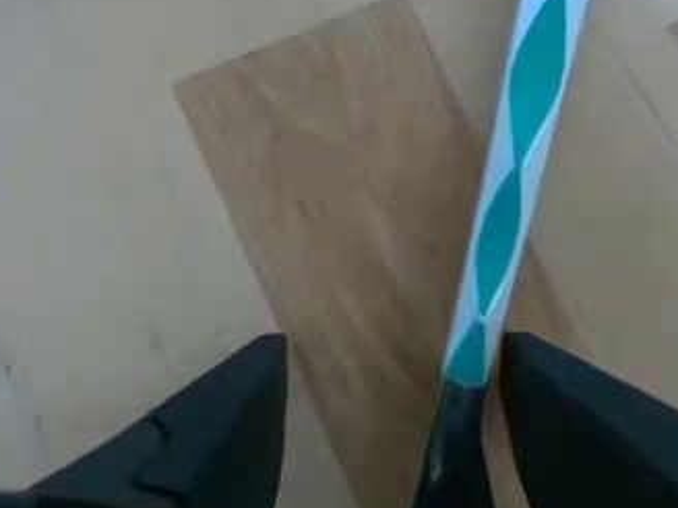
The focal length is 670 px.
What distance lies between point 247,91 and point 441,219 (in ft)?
0.13

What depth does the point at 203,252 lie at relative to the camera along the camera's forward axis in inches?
4.42

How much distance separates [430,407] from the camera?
4.35 inches

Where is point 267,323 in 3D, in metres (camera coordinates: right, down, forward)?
(-0.012, 0.011, 0.111)

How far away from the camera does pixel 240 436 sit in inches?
2.92

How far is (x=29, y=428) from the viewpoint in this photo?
0.347 feet

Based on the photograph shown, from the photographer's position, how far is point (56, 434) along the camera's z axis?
0.348 ft

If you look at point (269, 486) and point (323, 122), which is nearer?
point (269, 486)

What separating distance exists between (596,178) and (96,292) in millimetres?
88

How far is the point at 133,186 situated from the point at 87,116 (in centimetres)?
1.5

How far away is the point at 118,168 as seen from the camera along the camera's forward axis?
114mm

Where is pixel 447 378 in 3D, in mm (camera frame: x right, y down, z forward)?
(16, 19, 101)

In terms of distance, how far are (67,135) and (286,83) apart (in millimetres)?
39

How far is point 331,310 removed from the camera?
0.11 m

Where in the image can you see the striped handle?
[482,335]

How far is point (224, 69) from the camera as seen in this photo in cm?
11.8

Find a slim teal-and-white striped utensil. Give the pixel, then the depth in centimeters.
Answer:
[521, 116], 10.4 centimeters

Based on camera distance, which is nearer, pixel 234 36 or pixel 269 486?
pixel 269 486
